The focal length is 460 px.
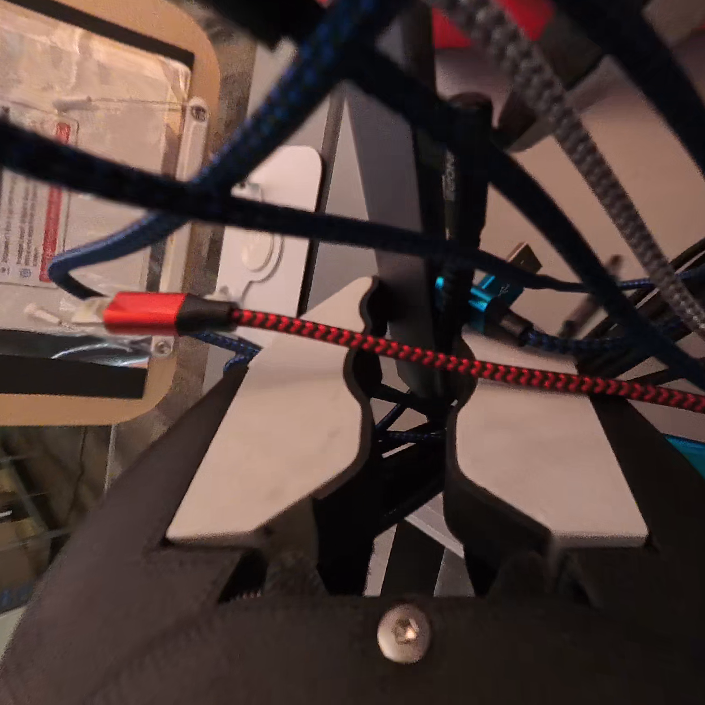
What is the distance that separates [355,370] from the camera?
9.6 cm

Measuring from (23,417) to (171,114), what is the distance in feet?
0.863

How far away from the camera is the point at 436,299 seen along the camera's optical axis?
0.337 ft

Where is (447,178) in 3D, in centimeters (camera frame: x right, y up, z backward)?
(1.9, 3.4, -8.2)

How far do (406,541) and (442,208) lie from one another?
0.300m

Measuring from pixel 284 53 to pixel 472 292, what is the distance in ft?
1.764

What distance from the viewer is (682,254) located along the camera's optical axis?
0.236m

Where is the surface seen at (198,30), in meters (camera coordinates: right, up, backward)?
(-0.116, 0.256, -0.361)

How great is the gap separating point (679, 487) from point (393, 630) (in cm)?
4.7

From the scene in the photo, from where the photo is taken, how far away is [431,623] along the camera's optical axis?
2.09 inches

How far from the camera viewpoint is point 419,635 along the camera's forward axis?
0.053 m

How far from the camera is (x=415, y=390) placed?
0.461 ft

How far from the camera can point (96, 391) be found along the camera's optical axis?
1.359 feet

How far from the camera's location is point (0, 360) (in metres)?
0.385

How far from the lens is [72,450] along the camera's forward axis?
3472 millimetres

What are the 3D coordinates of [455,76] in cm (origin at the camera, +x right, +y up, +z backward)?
(8.9, 23.1, -35.0)
